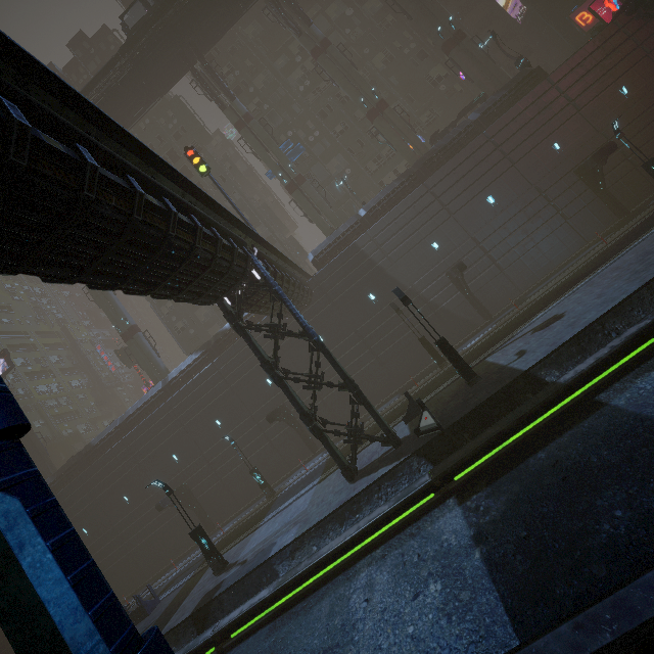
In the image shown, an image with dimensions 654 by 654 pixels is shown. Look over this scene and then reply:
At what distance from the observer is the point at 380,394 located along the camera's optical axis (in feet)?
90.1

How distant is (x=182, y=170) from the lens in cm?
4184

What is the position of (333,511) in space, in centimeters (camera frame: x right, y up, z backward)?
(27, -743, -1316)

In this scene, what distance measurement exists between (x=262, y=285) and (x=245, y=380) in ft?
52.6

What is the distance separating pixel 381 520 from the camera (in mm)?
11141

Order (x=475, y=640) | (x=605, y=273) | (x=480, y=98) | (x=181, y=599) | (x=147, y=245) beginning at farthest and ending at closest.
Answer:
1. (x=480, y=98)
2. (x=181, y=599)
3. (x=605, y=273)
4. (x=147, y=245)
5. (x=475, y=640)

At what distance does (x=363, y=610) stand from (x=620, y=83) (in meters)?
37.4

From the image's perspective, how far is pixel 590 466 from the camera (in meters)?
7.63

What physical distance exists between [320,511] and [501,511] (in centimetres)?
816

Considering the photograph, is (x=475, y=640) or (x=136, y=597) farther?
(x=136, y=597)

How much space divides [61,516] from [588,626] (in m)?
6.23

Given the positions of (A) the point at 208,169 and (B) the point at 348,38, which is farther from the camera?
(B) the point at 348,38

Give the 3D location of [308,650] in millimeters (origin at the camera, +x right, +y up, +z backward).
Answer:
(-510, -8732, -8828)

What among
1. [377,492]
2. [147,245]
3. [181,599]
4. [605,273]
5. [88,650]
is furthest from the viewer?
[181,599]

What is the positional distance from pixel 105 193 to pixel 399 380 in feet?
78.7

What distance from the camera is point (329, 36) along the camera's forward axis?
40.2 m

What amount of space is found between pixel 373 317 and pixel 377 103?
70.8 ft

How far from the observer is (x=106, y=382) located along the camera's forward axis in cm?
6562

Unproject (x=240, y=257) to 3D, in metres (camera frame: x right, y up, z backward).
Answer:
(-3.77, 3.06, -14.27)

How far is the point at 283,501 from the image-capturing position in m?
20.4

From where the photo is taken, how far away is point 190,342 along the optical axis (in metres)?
40.7

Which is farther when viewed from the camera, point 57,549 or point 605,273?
point 605,273

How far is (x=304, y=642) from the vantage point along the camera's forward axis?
9234mm
